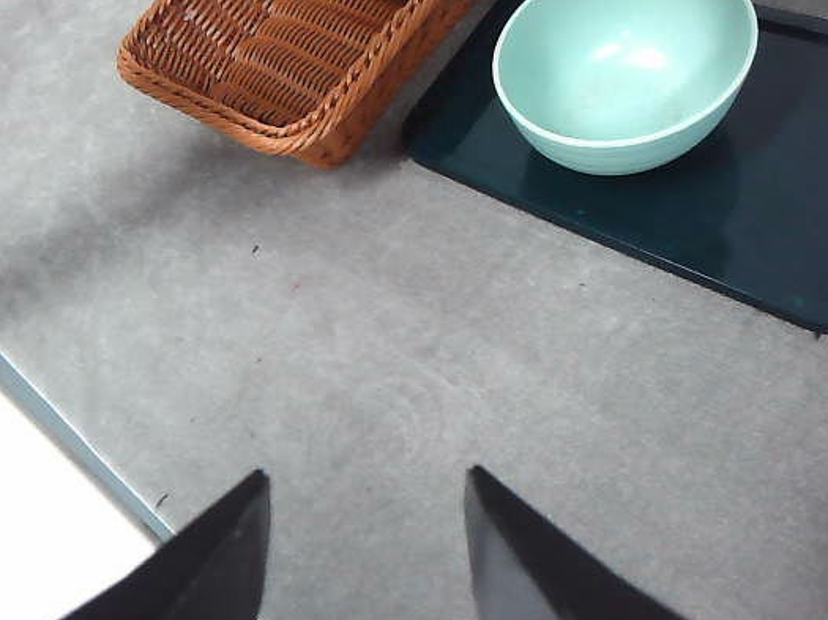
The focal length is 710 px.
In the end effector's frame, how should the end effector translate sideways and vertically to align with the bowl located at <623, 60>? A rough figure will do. Shift 14 cm right and 6 cm up.
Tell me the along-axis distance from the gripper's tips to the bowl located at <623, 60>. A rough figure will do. It's 32 cm.
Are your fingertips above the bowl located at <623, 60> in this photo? No.
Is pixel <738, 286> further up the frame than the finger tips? Yes.
